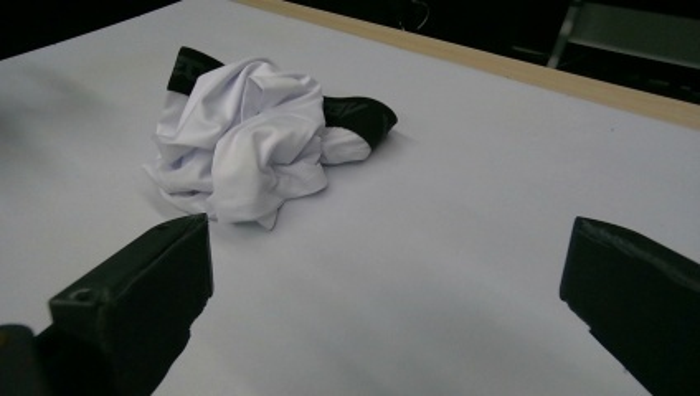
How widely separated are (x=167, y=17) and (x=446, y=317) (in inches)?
23.41

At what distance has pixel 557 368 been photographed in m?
0.181

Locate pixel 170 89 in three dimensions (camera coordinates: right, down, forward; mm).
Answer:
(-136, -84, 273)

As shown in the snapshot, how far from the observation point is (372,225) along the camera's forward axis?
25.1 centimetres

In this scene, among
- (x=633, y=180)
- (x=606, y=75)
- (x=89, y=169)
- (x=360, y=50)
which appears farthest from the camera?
(x=606, y=75)

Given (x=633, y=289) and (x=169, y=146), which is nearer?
(x=633, y=289)

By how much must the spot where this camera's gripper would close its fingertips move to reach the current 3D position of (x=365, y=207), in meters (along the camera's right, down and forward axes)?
(0.003, -0.003, 0.150)

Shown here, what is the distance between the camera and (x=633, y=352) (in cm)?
7.0

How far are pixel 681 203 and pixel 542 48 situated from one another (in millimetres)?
1759

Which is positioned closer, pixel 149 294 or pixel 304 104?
pixel 149 294

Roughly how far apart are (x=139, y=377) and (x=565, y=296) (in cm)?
9.2

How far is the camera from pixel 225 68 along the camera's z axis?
0.278 meters

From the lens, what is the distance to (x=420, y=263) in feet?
0.749

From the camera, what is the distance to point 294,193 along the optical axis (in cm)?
26.6

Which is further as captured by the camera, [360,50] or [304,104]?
[360,50]

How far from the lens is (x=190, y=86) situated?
277 millimetres

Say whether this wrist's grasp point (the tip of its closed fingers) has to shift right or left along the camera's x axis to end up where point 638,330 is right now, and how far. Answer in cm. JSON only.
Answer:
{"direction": "right", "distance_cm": 4.7}

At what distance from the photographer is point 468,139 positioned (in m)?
0.314

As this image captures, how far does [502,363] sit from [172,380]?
17.1 cm

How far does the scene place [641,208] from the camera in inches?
9.97

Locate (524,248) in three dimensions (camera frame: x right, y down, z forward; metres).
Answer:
(0.115, 0.032, 0.233)

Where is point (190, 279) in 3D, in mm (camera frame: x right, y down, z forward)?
(-34, 17, 77)

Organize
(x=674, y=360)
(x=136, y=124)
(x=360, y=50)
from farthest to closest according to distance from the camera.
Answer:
(x=360, y=50) > (x=136, y=124) > (x=674, y=360)

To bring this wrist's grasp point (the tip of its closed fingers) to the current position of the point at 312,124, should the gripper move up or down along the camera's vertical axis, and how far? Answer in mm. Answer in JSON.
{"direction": "up", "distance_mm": 62}

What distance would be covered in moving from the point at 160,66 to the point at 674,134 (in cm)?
53.8

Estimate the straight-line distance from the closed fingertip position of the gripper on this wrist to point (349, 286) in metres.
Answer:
0.115

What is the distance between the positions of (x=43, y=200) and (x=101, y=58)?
0.262m
